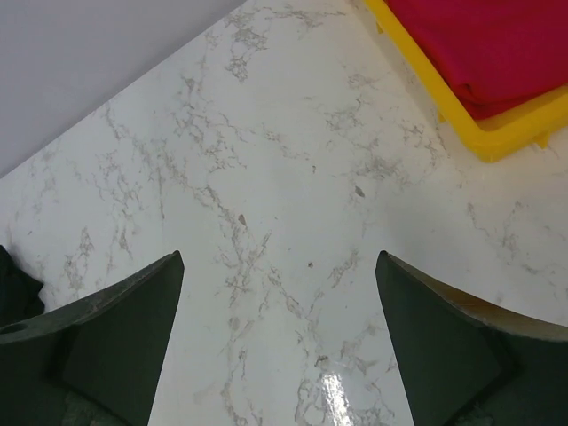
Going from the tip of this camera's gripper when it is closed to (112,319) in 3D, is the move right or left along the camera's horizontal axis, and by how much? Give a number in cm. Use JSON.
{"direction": "left", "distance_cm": 4.2}

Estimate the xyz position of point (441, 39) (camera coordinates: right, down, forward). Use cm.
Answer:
(13.5, -14.8, 29.1)

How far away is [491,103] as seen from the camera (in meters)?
0.268

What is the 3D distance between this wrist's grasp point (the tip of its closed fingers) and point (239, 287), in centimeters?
21.0

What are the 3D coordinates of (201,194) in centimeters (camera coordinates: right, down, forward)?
(-9.5, -2.3, 41.1)

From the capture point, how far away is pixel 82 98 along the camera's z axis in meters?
0.577

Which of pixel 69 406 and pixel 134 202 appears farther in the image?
pixel 134 202

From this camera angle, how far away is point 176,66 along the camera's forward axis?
516 mm

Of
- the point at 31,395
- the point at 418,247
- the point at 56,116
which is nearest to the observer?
the point at 31,395

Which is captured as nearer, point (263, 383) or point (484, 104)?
point (484, 104)

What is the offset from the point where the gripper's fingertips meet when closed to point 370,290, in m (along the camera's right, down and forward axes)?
(0.075, 0.043, 0.138)

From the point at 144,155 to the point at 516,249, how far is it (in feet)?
1.470

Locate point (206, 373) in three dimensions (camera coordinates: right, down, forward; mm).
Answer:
(-74, 155, 336)

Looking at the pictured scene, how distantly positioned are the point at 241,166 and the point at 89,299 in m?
0.308

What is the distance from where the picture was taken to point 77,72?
533mm

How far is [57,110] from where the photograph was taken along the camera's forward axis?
23.03 inches

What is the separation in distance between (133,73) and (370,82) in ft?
1.317

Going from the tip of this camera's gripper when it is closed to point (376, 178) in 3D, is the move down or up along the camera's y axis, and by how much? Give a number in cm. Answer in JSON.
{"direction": "up", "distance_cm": 5.2}

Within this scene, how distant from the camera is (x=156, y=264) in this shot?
0.129 metres

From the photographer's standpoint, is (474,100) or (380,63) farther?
(380,63)

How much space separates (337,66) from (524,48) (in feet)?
0.555

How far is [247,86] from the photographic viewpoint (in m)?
0.430

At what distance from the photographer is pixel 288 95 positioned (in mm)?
393

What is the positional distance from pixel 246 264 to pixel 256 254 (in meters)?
0.016

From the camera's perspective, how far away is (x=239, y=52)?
45.7cm

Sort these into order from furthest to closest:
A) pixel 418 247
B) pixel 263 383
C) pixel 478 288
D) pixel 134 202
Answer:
1. pixel 134 202
2. pixel 263 383
3. pixel 418 247
4. pixel 478 288

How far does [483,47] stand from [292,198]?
209 mm
